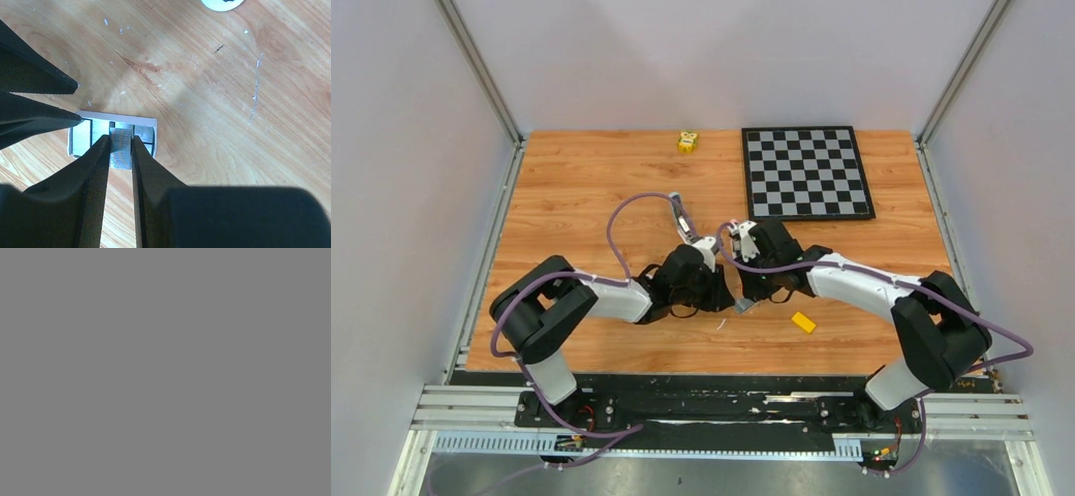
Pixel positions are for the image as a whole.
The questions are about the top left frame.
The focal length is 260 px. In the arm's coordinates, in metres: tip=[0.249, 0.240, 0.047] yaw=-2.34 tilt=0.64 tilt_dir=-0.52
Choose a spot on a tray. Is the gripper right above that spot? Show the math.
Tray: at (118, 115)
Spot straight below the gripper: (123, 135)
Error right in the picture: about -0.007 m
Error up in the picture: about 0.006 m
Picture right, in the arm's axes = (cos(yaw), sin(yaw)) = (cos(-2.34), sin(-2.34)) = (-0.696, -0.718)
Picture up, in the arm's axes = (-sin(yaw), cos(yaw)) = (0.718, -0.696)
Move = error right * picture right + error up * picture up = -0.007 * (-0.696, -0.718) + 0.006 * (0.718, -0.696) = (0.009, 0.001) m
Target = tip + move = (0.249, 0.240) + (0.009, 0.001) = (0.258, 0.241) m
Distance to move = sqrt(0.009^2 + 0.001^2) = 0.009 m
Lined up (within 0.02 m)? 0.009 < 0.02, so yes
